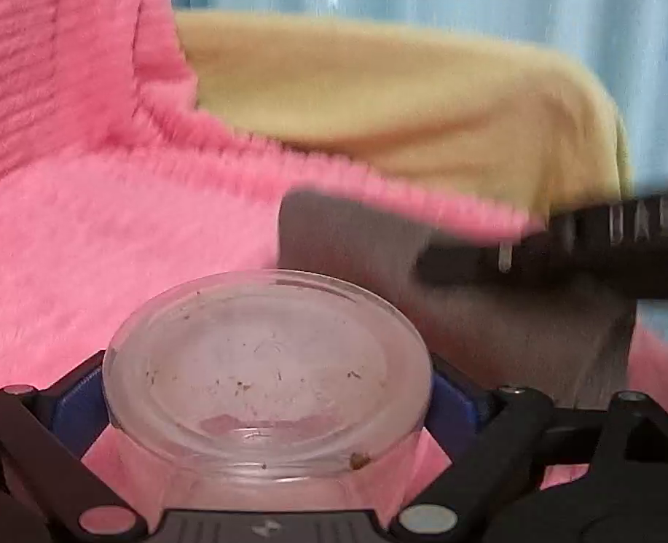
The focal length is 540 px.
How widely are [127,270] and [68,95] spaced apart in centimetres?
21.8

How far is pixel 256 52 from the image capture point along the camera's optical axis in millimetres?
469

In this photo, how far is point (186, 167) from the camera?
1.441 feet

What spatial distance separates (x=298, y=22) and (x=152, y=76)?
14.7 centimetres

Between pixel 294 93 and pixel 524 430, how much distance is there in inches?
17.48

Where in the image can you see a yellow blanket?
[401,94]

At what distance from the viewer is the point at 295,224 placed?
10.56 inches

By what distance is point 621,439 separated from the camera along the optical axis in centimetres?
7.7

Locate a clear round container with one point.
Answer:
(269, 364)

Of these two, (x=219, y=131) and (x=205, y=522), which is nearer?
(x=205, y=522)

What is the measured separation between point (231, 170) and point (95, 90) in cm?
15.1

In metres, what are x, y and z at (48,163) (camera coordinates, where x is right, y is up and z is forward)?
(-0.245, 0.092, 0.414)

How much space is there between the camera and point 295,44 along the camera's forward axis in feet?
1.492

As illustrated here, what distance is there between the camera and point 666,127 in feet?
1.650

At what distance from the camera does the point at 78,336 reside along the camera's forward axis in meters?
0.256

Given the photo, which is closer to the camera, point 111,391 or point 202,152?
point 111,391

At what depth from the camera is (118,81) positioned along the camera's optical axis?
17.31 inches

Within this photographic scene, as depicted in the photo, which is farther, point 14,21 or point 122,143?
point 122,143

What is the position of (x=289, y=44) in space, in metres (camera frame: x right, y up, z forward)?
(-0.037, 0.204, 0.457)
